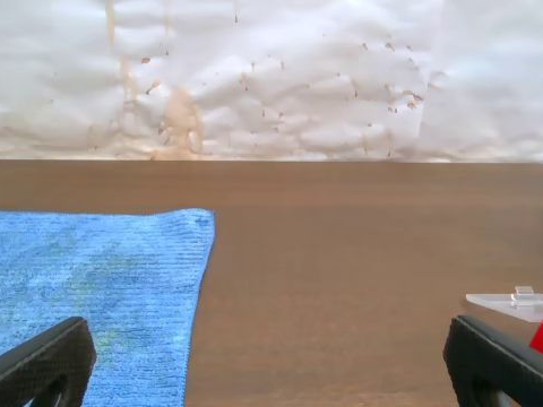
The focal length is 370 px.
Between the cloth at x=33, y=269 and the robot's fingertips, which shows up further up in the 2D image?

the cloth at x=33, y=269

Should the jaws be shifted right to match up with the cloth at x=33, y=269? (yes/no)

no

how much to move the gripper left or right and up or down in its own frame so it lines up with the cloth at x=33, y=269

left by 24.5 centimeters, then down by 15.0 centimeters

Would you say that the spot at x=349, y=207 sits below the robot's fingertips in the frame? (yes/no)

no

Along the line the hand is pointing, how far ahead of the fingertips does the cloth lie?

21.6 centimeters

